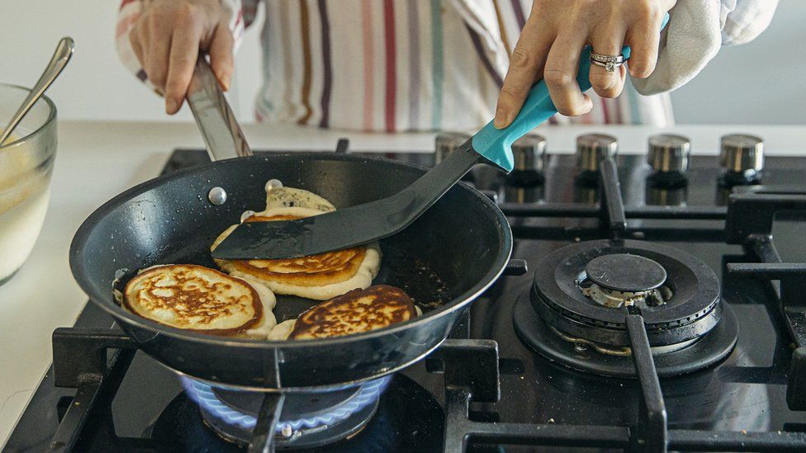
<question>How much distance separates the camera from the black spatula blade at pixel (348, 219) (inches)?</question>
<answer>About 32.2 in.</answer>
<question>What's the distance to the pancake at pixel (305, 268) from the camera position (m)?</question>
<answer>About 0.802 m.</answer>
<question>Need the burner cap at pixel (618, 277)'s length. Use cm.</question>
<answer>About 10.7 cm.</answer>
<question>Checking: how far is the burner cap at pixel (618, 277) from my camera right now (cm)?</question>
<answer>About 77.1 cm.</answer>
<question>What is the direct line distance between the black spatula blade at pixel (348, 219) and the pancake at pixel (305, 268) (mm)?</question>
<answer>About 42 mm.</answer>
